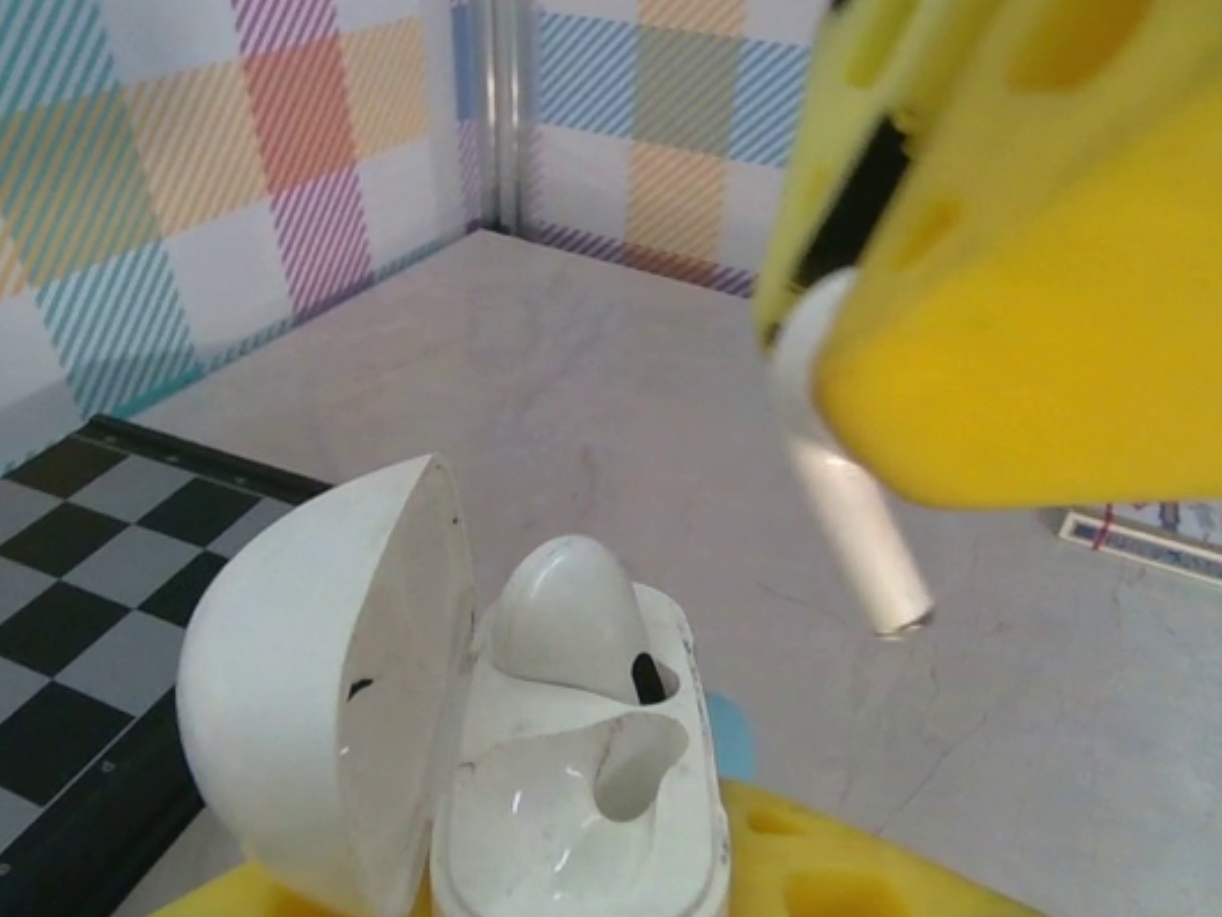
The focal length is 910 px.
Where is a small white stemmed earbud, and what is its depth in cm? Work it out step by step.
Position in the image: (569, 627)
Opposite edges: (503, 596), (645, 629)
Apparent size = √((645 − 503)² + (629 − 596)²) = 146 px
True size ≈ 1.3 cm
Depth = focal length × true size ÷ apparent size = 910 × 1.3 ÷ 146 = 8.1 cm
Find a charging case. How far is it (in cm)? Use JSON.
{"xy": [377, 735], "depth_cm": 5.7}
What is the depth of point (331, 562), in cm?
6.4
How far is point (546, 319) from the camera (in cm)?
65.1
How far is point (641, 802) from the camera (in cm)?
6.5
